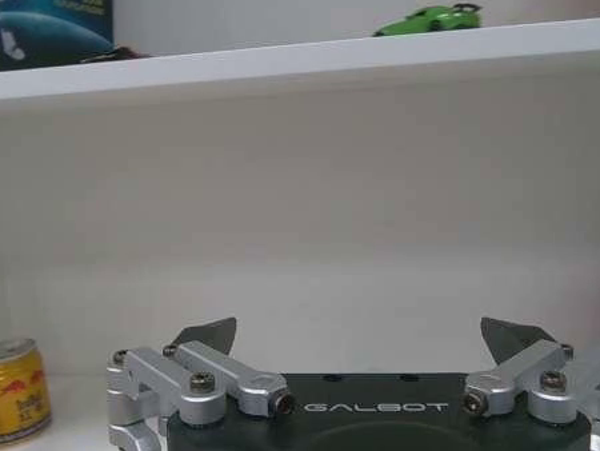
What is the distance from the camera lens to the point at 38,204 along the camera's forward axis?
647 mm

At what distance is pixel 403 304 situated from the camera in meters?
0.587

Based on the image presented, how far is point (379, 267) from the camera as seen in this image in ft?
1.911

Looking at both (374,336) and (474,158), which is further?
(374,336)

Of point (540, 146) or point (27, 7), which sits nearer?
point (27, 7)

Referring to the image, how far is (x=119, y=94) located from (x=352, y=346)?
1.234 ft

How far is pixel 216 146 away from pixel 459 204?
27.3cm

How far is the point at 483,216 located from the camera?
54.9cm

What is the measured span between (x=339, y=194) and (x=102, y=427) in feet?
1.140

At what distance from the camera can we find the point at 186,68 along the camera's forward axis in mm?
332

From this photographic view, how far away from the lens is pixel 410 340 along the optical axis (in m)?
0.595

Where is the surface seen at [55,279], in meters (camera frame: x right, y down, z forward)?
(-0.299, 0.066, 0.665)

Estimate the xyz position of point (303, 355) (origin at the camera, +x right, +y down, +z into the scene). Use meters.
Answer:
(0.005, 0.153, 0.624)

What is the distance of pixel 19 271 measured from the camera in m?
0.672

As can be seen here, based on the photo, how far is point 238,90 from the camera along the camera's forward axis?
1.372ft

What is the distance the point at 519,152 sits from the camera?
20.74 inches

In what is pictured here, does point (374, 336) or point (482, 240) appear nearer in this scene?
point (482, 240)

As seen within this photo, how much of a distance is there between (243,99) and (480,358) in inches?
15.38

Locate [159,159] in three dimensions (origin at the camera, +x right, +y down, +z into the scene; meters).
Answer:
(-0.159, -0.075, 0.605)

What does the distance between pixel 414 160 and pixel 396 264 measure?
0.117 m

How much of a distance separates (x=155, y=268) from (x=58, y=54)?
25.6 cm

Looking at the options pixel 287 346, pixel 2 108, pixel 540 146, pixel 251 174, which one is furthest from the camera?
pixel 287 346

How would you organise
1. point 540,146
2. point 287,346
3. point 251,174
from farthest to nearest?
point 287,346 → point 251,174 → point 540,146
